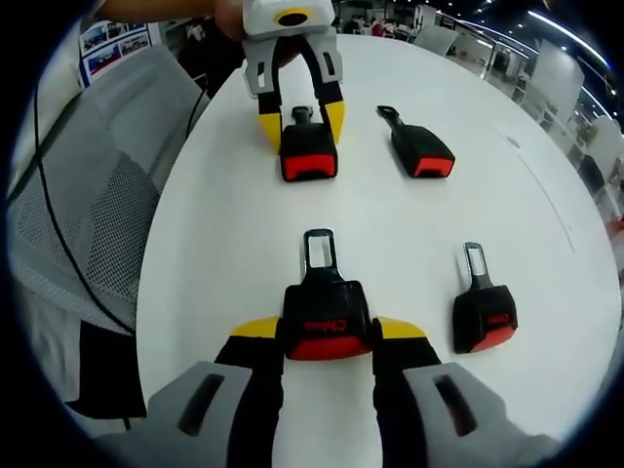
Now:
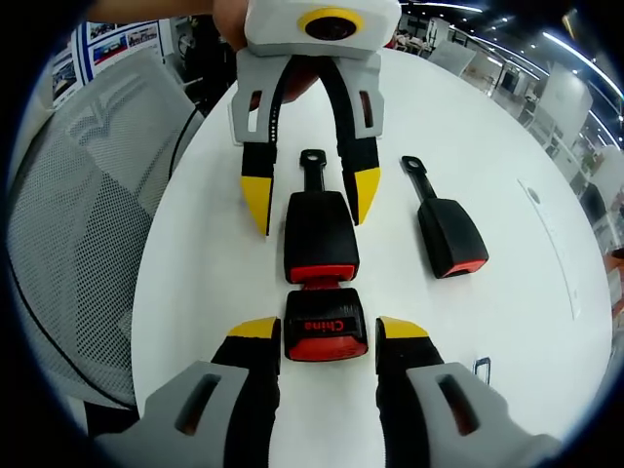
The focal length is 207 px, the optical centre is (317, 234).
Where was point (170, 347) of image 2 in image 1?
[179, 245]
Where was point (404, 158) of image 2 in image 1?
[379, 107]
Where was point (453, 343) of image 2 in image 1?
[438, 230]
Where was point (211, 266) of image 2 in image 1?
[223, 180]
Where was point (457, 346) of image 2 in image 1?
[443, 234]
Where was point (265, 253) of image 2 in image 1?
[268, 162]
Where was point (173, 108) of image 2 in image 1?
[185, 89]
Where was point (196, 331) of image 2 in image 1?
[206, 226]
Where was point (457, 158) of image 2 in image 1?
[431, 110]
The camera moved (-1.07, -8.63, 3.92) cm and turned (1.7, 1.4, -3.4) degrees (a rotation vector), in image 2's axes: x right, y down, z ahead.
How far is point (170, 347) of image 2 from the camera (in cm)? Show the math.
Match in image 1: (179, 245)
Lens distortion: too large to triangulate
Estimated depth ~ 11.9 cm
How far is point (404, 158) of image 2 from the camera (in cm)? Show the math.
Match in image 1: (379, 107)
Lens distortion: too large to triangulate
Estimated depth ~ 23.2 cm
